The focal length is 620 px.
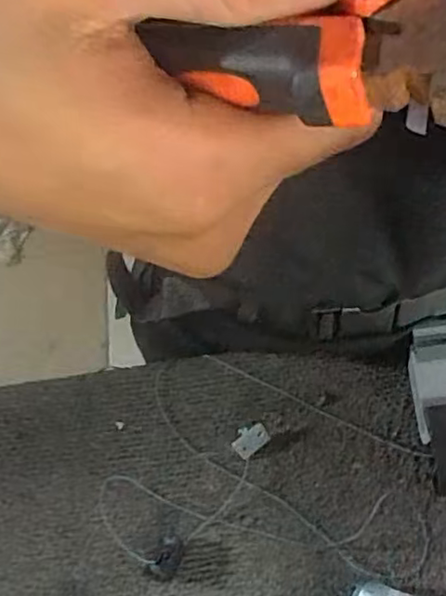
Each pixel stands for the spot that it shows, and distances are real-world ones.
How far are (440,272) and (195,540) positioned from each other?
199mm

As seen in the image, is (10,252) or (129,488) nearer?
(129,488)

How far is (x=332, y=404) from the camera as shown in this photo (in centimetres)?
36.4

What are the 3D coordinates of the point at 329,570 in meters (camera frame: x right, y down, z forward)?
(0.058, 0.151, 0.320)

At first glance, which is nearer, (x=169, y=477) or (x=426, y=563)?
(x=426, y=563)

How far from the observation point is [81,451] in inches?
14.85

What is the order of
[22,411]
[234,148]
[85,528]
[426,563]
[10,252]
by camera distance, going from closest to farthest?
[234,148]
[426,563]
[85,528]
[22,411]
[10,252]

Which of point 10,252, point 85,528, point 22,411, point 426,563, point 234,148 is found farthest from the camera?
point 10,252

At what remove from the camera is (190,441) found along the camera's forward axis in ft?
1.209

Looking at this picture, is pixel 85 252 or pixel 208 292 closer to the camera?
pixel 208 292

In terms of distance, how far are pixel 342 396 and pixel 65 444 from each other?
17.0 cm

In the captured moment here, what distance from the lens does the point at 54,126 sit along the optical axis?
14.7 cm

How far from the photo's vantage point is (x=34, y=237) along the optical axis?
174.0 centimetres

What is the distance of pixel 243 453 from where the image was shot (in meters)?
0.354

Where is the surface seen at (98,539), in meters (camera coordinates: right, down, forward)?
(-0.071, 0.139, 0.350)

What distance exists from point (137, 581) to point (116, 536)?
2.9 centimetres

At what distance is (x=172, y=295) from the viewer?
369mm

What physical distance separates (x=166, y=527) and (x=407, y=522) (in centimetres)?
13.8

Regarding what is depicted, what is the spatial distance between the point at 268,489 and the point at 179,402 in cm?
7.8

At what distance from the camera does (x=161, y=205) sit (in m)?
0.146

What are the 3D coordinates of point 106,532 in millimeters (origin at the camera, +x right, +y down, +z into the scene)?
(-67, 135, 351)

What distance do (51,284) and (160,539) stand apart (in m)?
1.435

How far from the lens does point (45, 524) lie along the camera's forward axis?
14.14 inches
